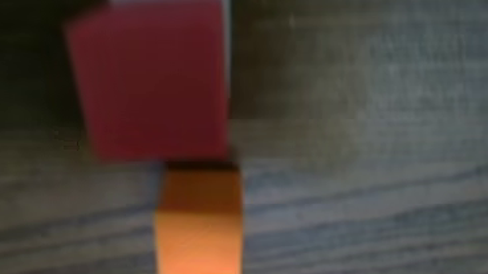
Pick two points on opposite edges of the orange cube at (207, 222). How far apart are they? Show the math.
Physical size ≈ 2.5 cm
Endpoints: (154, 222), (243, 222)
Size in pixels = 243 − 154 = 89 px
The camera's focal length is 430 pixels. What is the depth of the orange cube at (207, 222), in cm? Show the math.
Depth = focal length × physical size ÷ size in pixels = 430 × 2.5 ÷ 89 = 12.1 cm
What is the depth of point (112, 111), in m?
0.08
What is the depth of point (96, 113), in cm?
7.9
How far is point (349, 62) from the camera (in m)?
0.12
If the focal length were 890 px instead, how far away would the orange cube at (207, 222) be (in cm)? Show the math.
Depth = focal length × physical size ÷ size in pixels = 890 × 2.5 ÷ 89 = 25.0 cm
